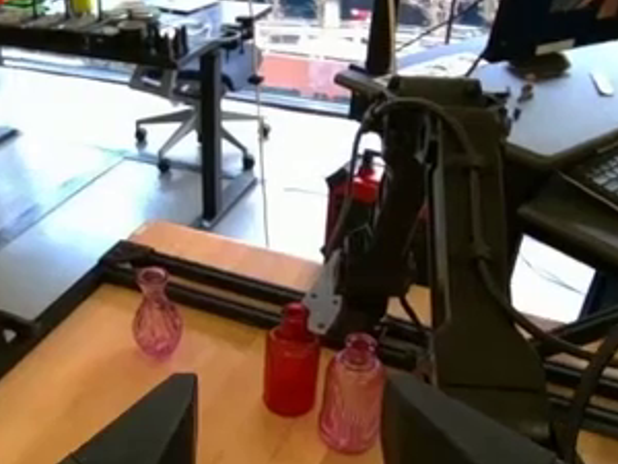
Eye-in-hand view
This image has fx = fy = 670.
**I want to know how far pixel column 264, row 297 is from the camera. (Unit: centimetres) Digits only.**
89.3

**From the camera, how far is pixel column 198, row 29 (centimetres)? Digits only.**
221.8

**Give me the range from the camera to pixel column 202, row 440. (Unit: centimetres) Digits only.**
69.0

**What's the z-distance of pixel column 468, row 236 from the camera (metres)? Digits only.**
0.421

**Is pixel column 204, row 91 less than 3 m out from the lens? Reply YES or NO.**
YES

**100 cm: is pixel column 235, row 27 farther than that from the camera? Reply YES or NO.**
YES

